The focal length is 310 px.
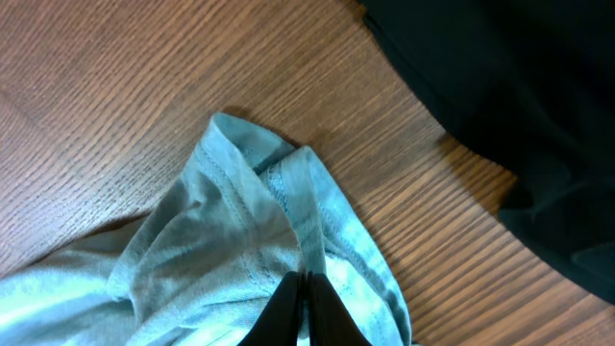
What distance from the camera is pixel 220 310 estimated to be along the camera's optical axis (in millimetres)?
179

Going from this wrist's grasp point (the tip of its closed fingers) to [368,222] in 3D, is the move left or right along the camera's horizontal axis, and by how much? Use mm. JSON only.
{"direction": "right", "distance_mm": 37}

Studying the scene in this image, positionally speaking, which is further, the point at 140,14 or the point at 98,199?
the point at 98,199

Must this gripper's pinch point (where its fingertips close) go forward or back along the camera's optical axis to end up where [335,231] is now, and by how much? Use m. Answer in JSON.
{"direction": "forward", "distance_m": 0.079}

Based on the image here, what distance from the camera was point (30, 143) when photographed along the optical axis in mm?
175

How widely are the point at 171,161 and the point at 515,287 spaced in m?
0.22

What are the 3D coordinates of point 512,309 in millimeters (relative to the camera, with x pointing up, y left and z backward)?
(-85, -129, -191)

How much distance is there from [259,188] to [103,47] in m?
0.11

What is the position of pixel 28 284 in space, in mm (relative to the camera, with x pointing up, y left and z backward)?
(-71, 173, -193)

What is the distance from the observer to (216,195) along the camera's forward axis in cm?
16.8

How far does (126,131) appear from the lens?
171mm

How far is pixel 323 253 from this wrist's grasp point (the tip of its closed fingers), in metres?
0.07

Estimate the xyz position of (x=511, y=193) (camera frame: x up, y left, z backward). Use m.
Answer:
(-0.012, -0.115, -0.172)

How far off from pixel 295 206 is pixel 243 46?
3.37 inches

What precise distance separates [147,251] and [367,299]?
0.13 meters

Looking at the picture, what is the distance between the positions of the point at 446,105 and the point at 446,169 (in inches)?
1.38

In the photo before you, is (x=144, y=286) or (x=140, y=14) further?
(x=144, y=286)

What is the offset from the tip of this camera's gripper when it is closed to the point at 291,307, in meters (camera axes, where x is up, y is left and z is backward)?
(0.005, 0.003, 0.026)

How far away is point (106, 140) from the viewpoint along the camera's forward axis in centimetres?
17.3

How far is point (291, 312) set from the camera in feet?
0.22

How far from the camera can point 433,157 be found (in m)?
0.17

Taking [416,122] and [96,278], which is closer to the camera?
[416,122]

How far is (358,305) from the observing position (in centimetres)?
17.9

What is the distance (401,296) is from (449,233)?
47 millimetres

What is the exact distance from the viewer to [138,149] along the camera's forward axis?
17.4 cm
